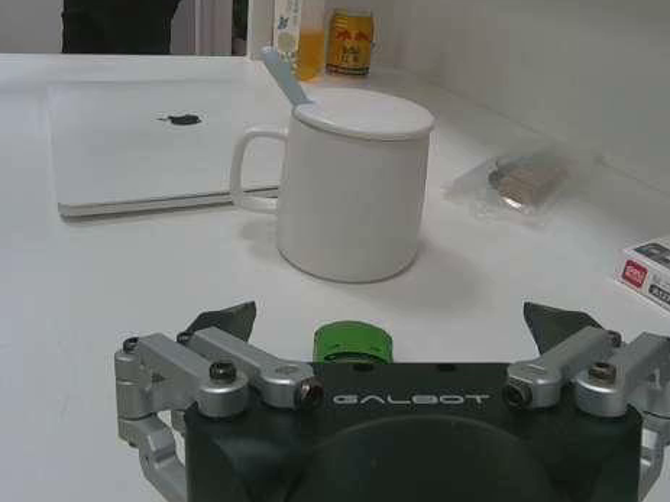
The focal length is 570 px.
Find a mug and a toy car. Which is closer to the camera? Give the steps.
Mug: pixel (349, 184), depth ≈ 31.2 cm
Toy car: pixel (352, 342), depth ≈ 25.4 cm
Compare the depths: 25.4 < 31.2
Closer to the camera: toy car
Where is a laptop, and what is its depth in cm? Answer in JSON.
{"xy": [161, 139], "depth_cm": 47.7}
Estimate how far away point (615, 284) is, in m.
0.370
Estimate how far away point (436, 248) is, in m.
0.387
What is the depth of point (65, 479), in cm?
19.7
